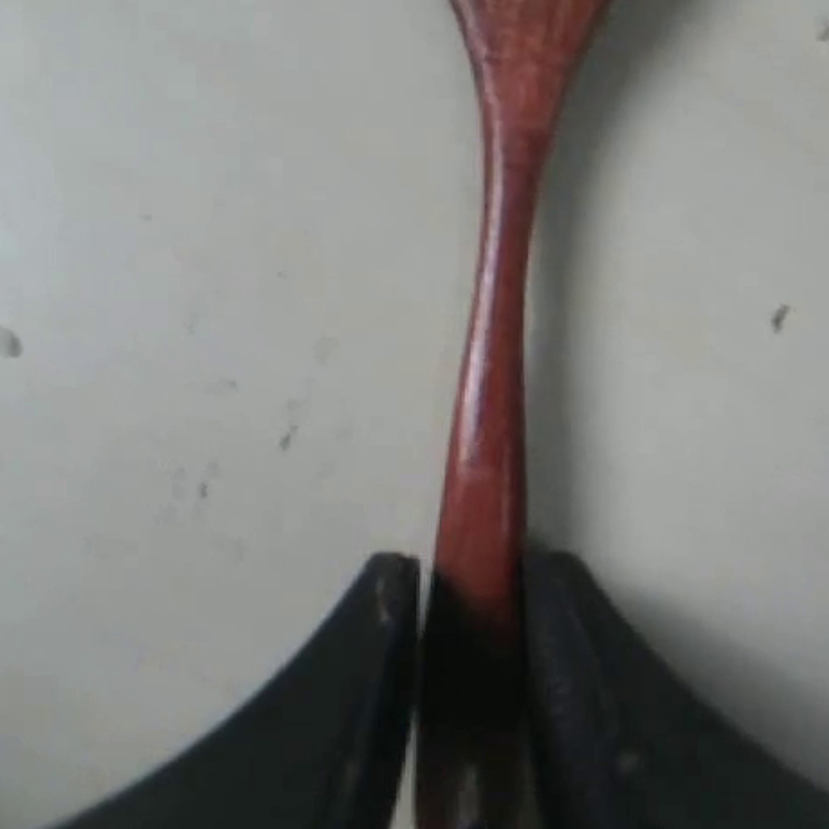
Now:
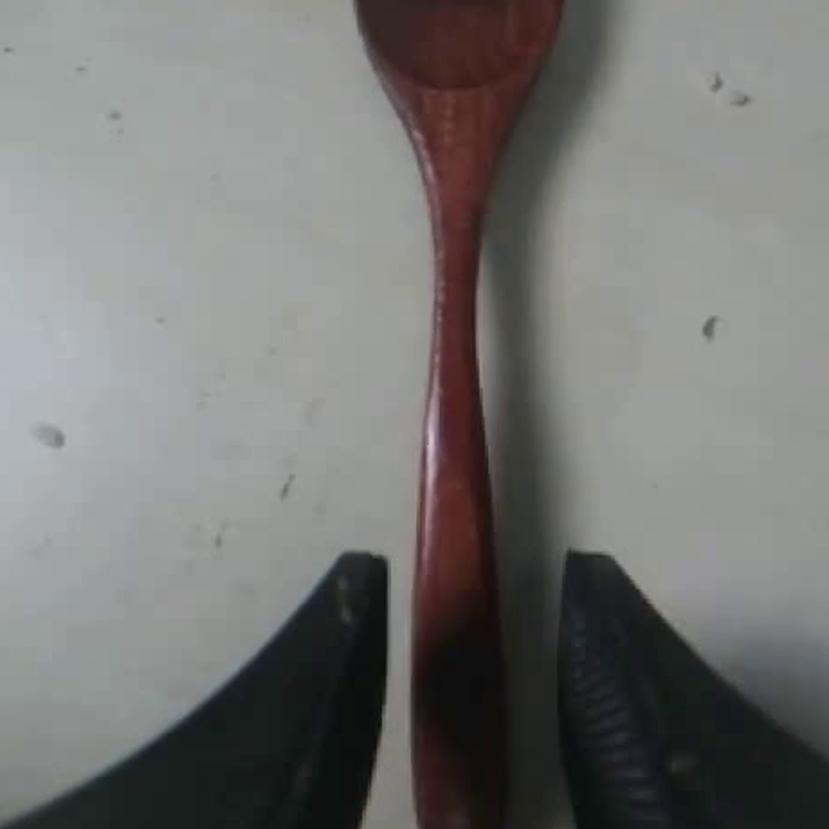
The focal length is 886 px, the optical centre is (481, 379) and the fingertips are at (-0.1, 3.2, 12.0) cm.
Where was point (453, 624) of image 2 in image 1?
[474, 619]
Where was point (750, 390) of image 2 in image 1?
[811, 394]
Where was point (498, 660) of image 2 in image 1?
[518, 667]
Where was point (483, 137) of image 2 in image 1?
[553, 53]
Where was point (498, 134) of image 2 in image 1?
[570, 52]
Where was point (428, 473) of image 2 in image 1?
[459, 453]
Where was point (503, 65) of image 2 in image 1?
out of view
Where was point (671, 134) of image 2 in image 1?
[768, 85]
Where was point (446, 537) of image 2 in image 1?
[473, 527]
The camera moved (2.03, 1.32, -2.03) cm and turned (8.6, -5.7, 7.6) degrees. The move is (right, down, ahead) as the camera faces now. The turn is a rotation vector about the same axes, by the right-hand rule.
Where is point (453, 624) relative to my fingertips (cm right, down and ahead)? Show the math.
Match in image 1: (474, 619)
Lens distortion: small
With the camera's turn undone = (474, 619) rotated by (-8.6, 5.7, -7.6) degrees = (607, 763)
Shift in x = 607 - 453 = 154 px
Pixels from centre = 607 - 481 = 126 px
Depth = (focal length * move right - pixels from centre * move ahead) / shift = (886 * 2.03 - 126 * (-2.03)) / 154 = (1798.58 - (-255.78)) / 154 = 2054.36 / 154 = 13.3 cm
Right of the camera = (x - centre x) * depth / focal length = (453 - 481) * 13.3 / 886 = -0.4 cm
Down from the camera = (y - centre y) * depth / focal length = (624 - 379) * 13.3 / 886 = 3.7 cm
From the fingertips = (right, down, depth) - fingertips = (-0.4, 3.7, 13.3) - (-0.1, 3.2, 12.0) = (-0.3, 0.5, 1.3) cm
Between the fingers? maybe
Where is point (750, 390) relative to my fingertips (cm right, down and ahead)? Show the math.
Match in image 1: (811, 394)
Lens distortion: small
With the camera's turn undone = (811, 394) rotated by (-8.6, 5.7, -7.6) degrees = (928, 479)
Shift in x = 928 - 750 = 178 px
Pixels from centre = 928 - 481 = 447 px
Depth = (focal length * move right - pixels from centre * move ahead) / shift = (886 * 2.03 - 447 * (-2.03)) / 178 = (1798.58 - (-907.41)) / 178 = 2705.99 / 178 = 15.2 cm
Right of the camera = (x - centre x) * depth / focal length = (750 - 481) * 15.2 / 886 = 4.6 cm
Down from the camera = (y - centre y) * depth / focal length = (390 - 379) * 15.2 / 886 = 0.2 cm
From the fingertips = (right, down, depth) - fingertips = (4.6, 0.2, 15.2) - (-0.1, 3.2, 12.0) = (4.7, -3.0, 3.2) cm
Between the fingers? no
